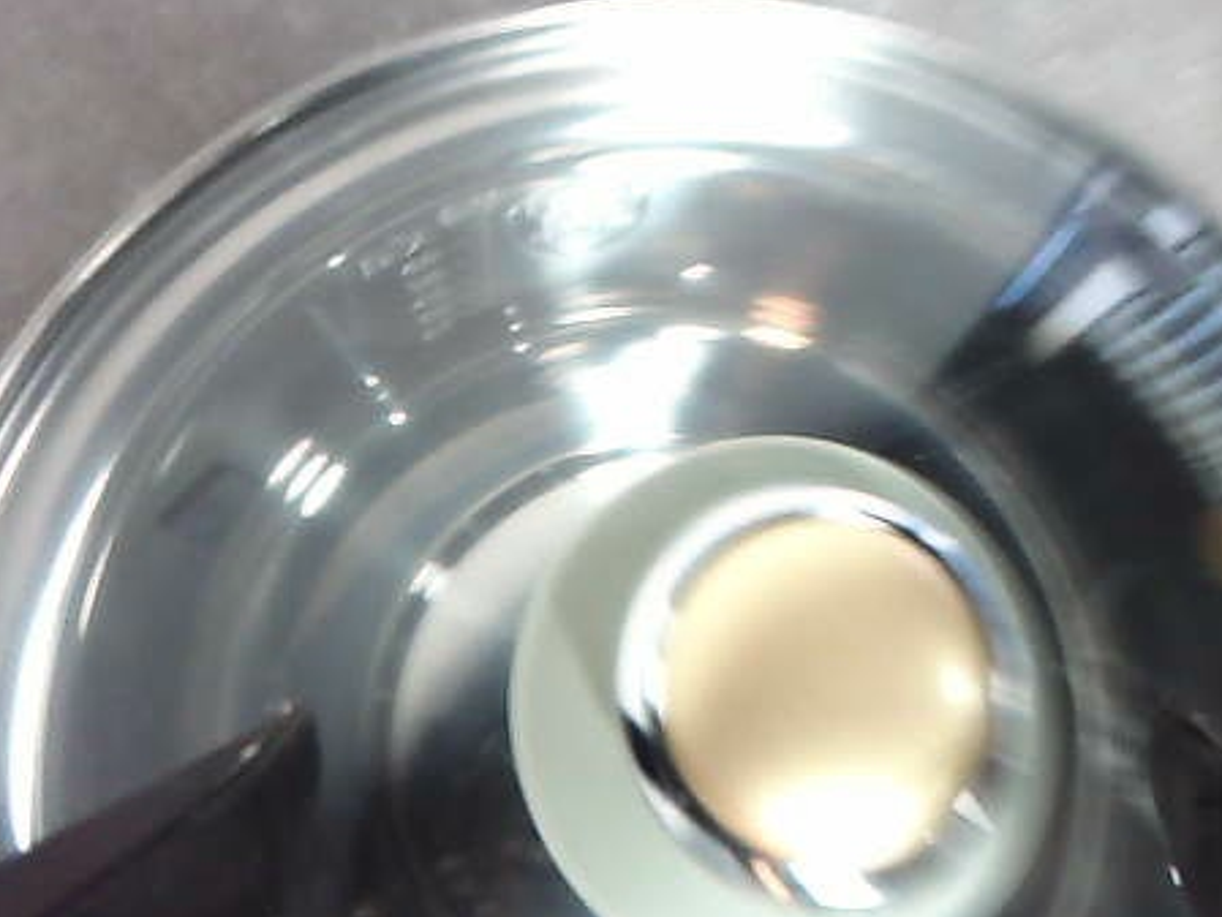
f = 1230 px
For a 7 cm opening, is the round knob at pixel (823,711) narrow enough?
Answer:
Yep.
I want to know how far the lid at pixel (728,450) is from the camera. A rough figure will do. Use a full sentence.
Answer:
The camera is separated from the lid at pixel (728,450) by 17 cm.
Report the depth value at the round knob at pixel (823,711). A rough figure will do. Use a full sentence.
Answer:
By my estimate, the round knob at pixel (823,711) is 14 cm from the camera.
